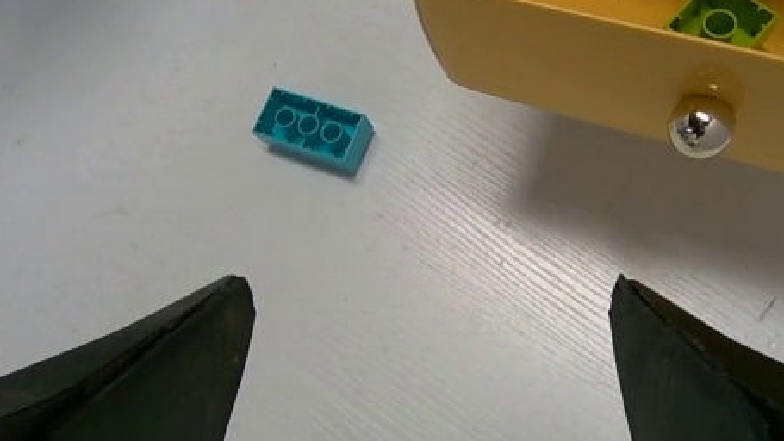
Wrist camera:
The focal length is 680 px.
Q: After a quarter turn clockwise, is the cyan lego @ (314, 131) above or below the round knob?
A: Above
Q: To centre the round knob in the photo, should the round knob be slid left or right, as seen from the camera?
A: Left
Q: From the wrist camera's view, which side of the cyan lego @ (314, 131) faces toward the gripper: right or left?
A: Right
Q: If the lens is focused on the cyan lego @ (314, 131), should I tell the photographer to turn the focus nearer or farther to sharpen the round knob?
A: Nearer
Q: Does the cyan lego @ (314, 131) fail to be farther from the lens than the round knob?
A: No
